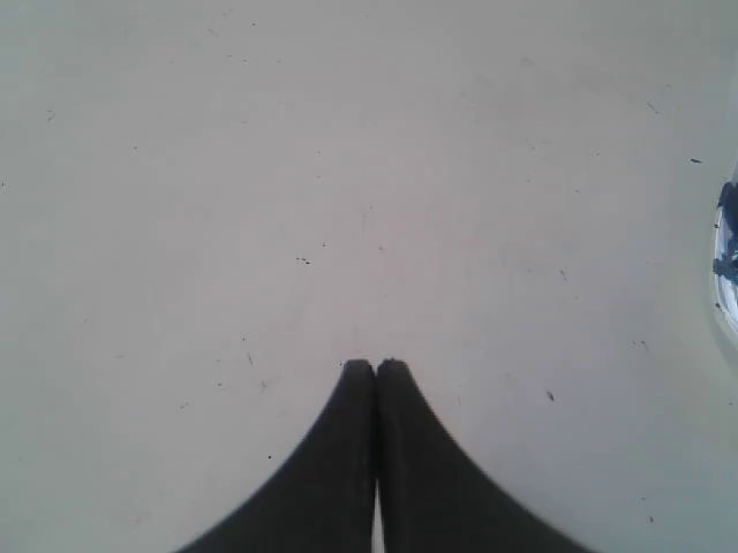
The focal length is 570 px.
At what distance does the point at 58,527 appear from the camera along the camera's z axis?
223 mm

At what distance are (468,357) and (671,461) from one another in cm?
9.2

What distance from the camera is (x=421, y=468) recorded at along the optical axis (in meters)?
0.077

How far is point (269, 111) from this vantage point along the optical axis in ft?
1.442

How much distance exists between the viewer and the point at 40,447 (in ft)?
0.810

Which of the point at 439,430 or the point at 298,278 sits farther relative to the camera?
the point at 298,278

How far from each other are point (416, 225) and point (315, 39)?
0.269 m

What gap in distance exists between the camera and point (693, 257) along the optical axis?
316mm

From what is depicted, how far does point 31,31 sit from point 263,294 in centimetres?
44.0

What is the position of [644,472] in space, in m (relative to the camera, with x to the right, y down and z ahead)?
(0.111, 0.089, 0.231)

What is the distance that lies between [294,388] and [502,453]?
0.095 metres

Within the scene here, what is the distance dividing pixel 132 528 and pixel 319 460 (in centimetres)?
18.4

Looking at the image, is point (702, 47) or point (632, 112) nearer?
point (632, 112)

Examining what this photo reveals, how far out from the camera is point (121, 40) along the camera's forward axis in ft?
1.758

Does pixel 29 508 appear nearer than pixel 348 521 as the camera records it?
No

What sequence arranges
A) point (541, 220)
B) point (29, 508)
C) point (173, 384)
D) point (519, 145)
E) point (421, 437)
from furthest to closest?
1. point (519, 145)
2. point (541, 220)
3. point (173, 384)
4. point (29, 508)
5. point (421, 437)

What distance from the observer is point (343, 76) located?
1.562 ft

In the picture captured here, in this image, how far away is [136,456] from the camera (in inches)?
9.55

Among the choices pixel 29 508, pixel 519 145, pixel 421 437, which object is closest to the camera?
pixel 421 437

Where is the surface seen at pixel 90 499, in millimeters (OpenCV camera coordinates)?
(-112, 100, 230)

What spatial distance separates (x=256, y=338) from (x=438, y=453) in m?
0.214

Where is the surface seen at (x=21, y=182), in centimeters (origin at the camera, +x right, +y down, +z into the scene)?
(-23.1, -4.6, 38.3)

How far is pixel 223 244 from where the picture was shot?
1.094 feet
